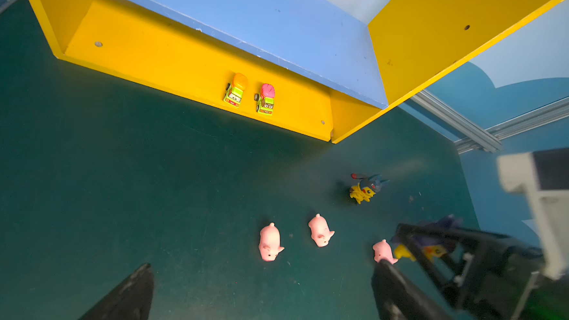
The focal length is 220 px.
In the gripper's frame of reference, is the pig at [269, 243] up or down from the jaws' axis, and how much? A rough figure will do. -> 7 in down.
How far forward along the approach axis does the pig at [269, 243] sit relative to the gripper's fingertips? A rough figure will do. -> About 6 in.
